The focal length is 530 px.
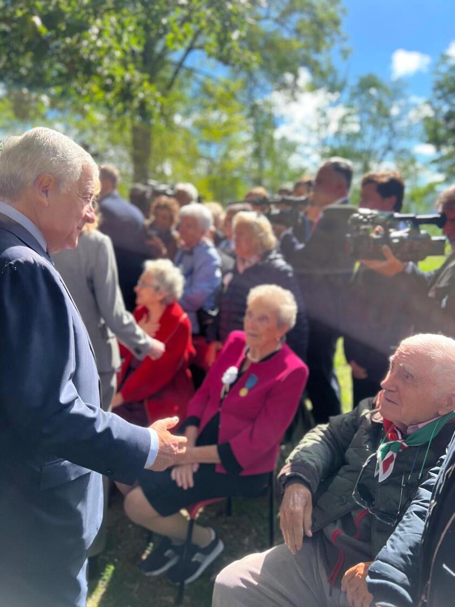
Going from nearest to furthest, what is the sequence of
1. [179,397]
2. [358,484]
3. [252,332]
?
[358,484] < [252,332] < [179,397]

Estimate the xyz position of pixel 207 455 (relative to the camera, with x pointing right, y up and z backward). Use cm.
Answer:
(-10, -79, -277)

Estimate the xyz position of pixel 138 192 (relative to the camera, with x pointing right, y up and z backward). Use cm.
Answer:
(-114, 142, -679)

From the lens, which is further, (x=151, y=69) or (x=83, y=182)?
(x=151, y=69)

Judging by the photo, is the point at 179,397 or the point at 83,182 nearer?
the point at 83,182

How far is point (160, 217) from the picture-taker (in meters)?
5.22

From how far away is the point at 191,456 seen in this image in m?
2.75

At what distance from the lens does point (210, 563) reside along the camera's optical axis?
291cm

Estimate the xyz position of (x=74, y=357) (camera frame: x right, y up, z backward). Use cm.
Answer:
(-45, -16, -157)

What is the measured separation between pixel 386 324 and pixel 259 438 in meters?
1.12

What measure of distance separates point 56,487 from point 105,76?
5.75 m

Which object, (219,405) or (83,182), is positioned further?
(219,405)

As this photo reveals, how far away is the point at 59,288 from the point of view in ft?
4.97

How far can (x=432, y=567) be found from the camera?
58.0 inches

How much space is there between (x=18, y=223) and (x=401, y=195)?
2.67m

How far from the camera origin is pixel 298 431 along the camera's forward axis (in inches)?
162

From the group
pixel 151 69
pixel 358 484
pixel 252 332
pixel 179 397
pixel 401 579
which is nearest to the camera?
pixel 401 579

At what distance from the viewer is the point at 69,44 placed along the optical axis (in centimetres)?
597

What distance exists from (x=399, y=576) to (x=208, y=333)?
2.78m

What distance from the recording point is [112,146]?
2238 centimetres

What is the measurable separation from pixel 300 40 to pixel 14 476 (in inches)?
735

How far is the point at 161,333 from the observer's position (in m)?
3.53

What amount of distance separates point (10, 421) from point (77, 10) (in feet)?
17.9
